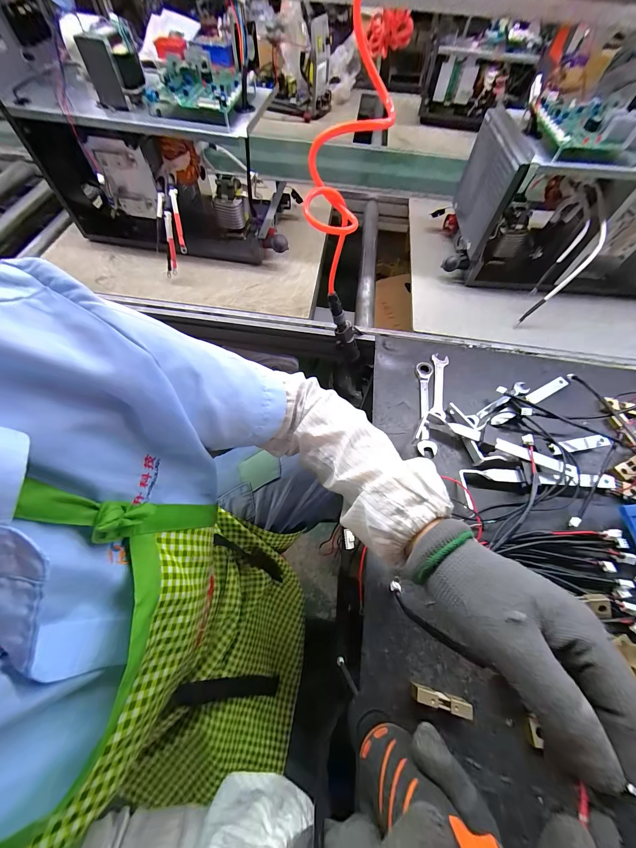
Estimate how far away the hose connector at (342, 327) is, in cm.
59.5
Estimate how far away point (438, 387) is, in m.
0.57
